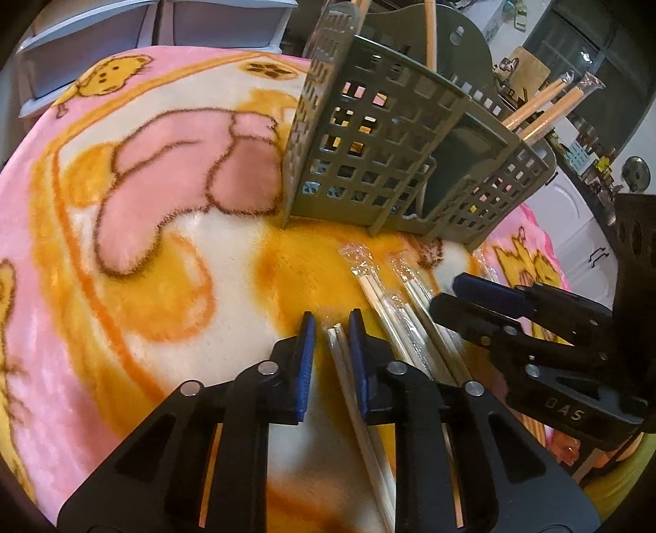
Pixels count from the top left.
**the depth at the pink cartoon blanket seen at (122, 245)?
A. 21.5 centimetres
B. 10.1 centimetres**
B

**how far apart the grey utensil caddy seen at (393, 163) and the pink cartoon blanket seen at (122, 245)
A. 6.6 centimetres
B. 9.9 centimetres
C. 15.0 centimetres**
C

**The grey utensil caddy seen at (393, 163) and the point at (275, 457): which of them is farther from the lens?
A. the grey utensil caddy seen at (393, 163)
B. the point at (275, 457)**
A

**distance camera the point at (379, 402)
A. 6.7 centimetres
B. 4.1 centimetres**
A

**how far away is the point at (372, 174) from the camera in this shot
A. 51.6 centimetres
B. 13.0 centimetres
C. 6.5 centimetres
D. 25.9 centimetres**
B

